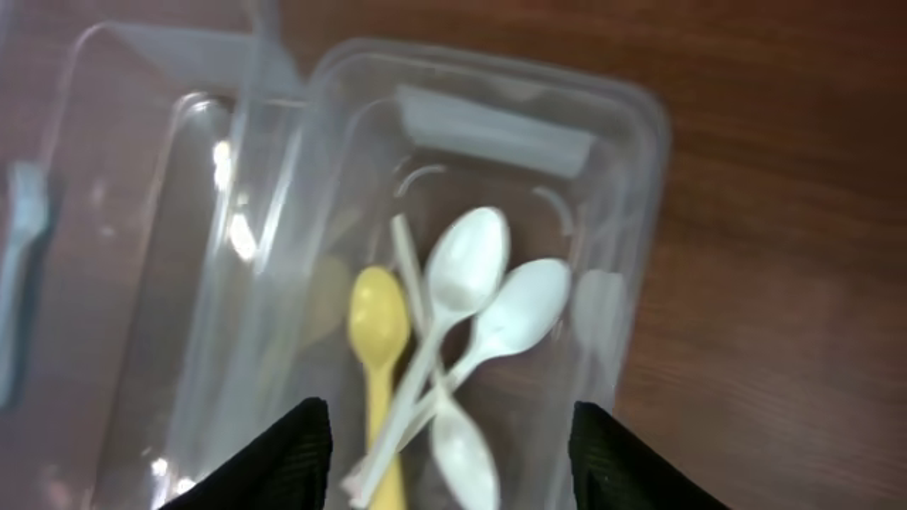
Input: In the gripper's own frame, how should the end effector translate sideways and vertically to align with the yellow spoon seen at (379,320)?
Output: left 3.8 centimetres, down 6.4 centimetres
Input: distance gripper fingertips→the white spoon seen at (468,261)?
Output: 15.5 centimetres
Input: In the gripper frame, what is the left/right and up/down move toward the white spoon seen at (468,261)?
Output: right 0.9 centimetres, down 3.5 centimetres
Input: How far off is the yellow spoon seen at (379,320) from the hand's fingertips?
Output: 15.6 centimetres
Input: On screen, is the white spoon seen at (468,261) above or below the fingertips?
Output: above
